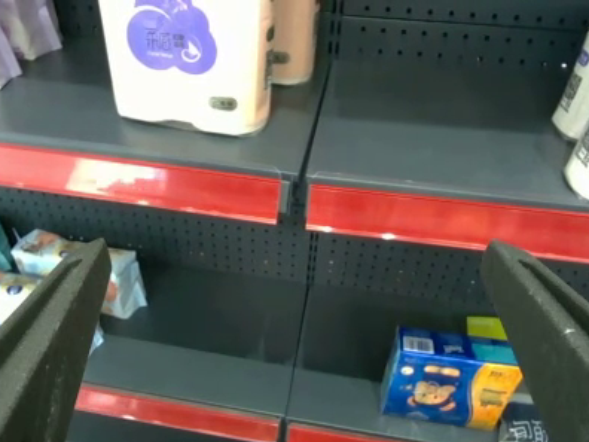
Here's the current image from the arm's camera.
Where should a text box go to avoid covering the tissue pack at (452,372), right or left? left
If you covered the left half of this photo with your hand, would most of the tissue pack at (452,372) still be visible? yes
